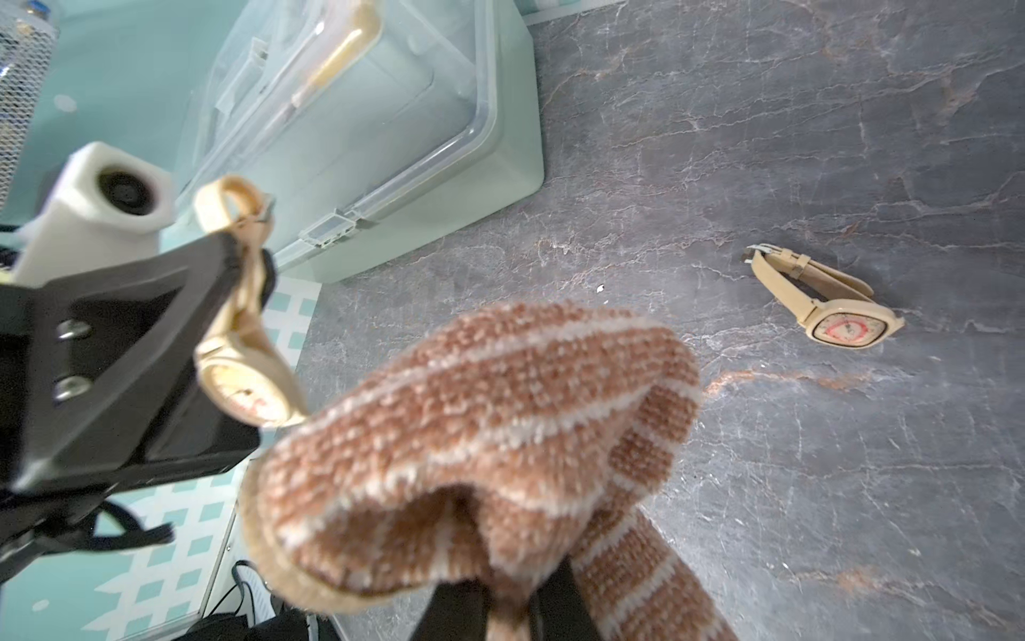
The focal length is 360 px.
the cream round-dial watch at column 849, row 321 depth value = 0.201 metres.
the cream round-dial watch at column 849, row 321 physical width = 0.039 metres.
